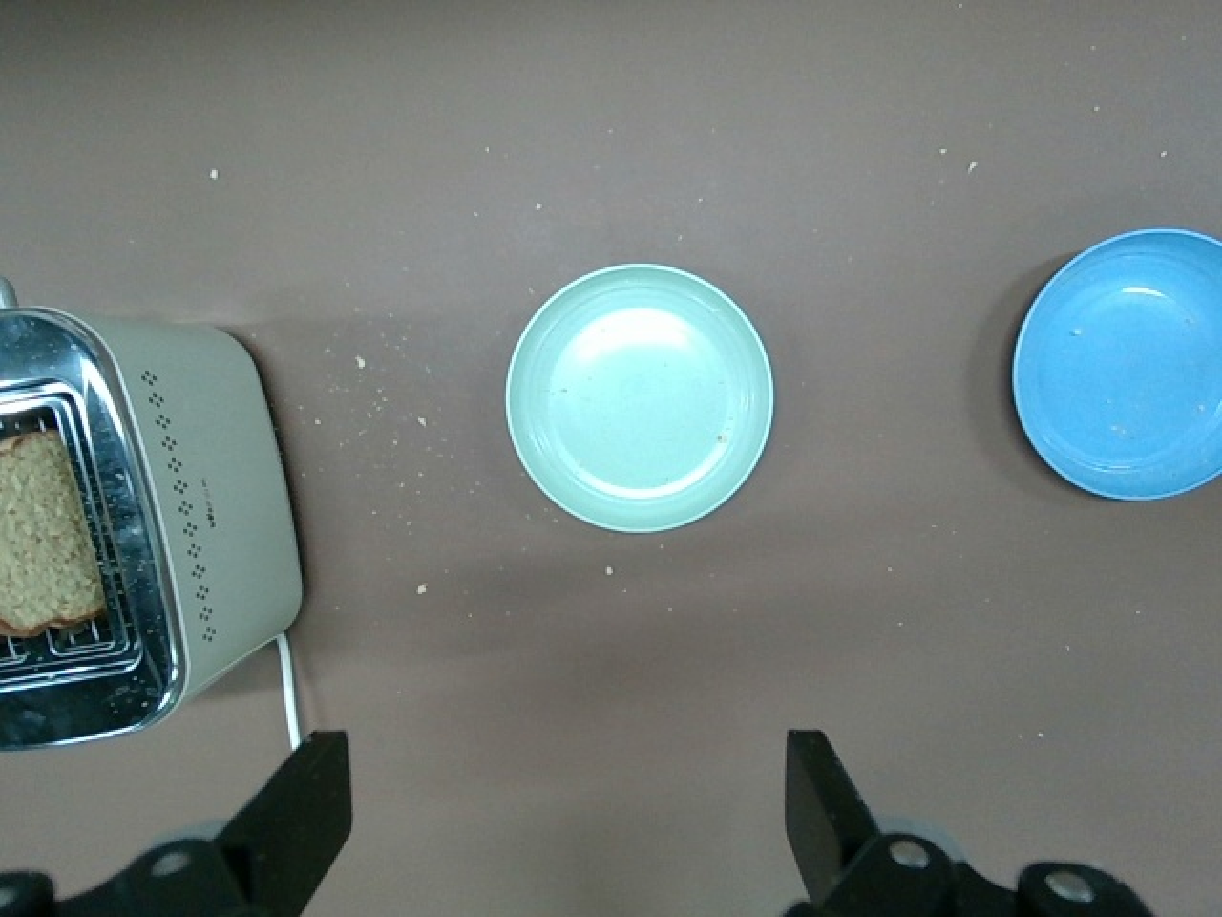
If I flick the toaster sideways toward whichever left-or-right border of the image is farthest, does it go left or right? right
If the robot kept only the right half of the image, would the toaster still be visible? no
